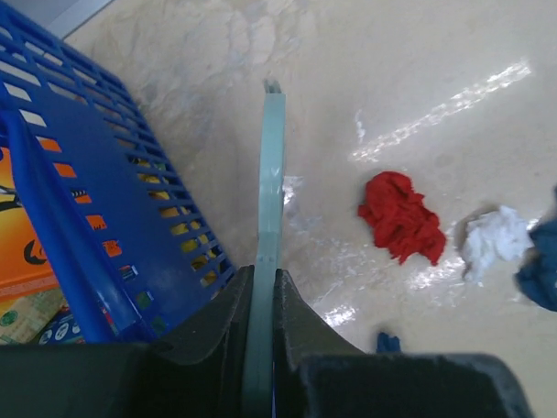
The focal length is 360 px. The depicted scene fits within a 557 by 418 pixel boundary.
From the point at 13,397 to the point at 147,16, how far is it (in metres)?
0.396

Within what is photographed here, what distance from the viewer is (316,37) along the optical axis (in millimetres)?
323

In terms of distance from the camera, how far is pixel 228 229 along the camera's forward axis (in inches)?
14.05

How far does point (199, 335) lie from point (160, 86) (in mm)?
331

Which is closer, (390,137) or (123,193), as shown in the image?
(123,193)

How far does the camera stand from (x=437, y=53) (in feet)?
1.001

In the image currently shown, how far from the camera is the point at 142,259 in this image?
0.695 ft

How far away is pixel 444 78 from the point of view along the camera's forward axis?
30.6 cm

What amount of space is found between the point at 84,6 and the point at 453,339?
0.489 meters

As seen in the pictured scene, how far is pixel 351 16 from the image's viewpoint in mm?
316

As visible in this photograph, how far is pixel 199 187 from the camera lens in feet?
1.175

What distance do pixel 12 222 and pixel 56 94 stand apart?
8.3cm

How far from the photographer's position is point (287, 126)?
33.6cm

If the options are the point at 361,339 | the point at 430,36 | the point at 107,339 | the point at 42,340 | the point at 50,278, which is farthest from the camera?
the point at 361,339

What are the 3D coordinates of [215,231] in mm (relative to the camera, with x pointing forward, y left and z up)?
(360, 63, -23)

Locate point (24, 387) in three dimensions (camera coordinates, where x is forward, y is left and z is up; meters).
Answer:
(0.031, 0.022, -0.015)

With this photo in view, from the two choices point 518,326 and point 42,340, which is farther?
point 518,326

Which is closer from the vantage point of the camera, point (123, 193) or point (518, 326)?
point (123, 193)

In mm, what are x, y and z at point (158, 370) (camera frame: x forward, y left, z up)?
(42, 14, -19)

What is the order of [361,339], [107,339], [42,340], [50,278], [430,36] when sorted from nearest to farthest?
[107,339] → [50,278] → [42,340] → [430,36] → [361,339]

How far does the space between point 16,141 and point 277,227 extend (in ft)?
0.381

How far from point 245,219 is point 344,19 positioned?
8.02 inches

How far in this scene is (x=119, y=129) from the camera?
297mm
